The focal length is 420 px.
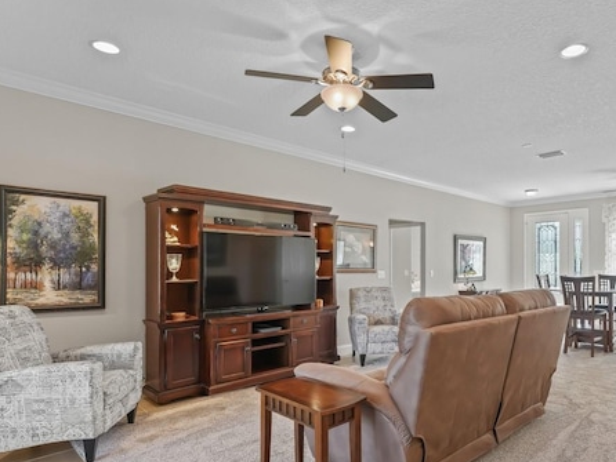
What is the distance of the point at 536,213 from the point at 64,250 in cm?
862

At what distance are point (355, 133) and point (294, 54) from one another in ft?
5.86

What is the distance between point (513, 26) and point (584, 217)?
6.96m

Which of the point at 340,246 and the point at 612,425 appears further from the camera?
the point at 340,246

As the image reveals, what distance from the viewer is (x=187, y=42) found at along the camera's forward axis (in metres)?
3.01

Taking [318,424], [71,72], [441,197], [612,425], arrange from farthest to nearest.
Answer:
[441,197] > [71,72] > [612,425] > [318,424]

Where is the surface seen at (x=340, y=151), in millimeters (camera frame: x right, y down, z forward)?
(429, -1003, 5486)

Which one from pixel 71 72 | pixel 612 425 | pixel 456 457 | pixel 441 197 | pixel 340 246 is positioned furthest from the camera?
pixel 441 197

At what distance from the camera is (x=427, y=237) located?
23.6 feet

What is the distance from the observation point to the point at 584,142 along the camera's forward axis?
481 cm

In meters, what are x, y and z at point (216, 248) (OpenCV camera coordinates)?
(-0.89, 0.19, 4.24)

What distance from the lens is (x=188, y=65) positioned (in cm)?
334

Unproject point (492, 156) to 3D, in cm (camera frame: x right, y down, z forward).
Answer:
(245, -98, 553)

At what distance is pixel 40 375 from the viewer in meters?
2.68

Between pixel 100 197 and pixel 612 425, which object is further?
pixel 100 197

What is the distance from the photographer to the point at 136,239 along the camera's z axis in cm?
411

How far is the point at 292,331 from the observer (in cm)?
461

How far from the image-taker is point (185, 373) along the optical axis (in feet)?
12.9

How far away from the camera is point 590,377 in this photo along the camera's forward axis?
428cm

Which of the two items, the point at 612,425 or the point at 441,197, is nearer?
the point at 612,425

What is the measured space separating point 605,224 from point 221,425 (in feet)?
25.9

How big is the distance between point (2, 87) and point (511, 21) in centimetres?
372

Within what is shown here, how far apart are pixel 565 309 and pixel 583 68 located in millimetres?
1793
